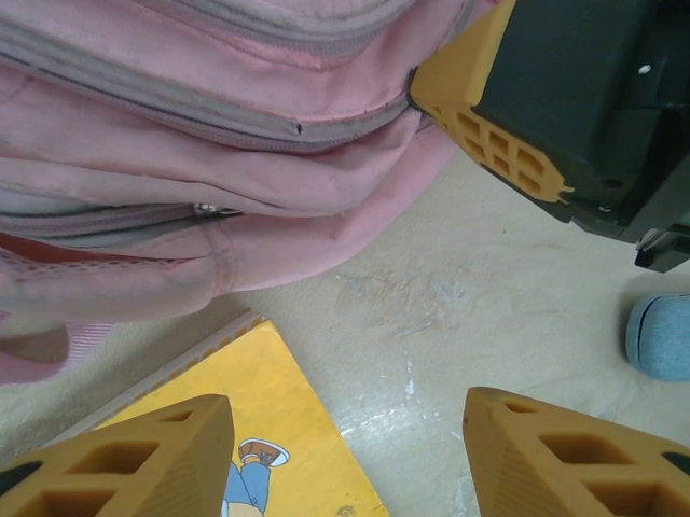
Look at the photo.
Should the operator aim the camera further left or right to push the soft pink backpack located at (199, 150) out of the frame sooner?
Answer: right
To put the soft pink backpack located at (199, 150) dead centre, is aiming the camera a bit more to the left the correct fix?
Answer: yes
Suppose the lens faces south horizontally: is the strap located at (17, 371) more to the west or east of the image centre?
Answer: east
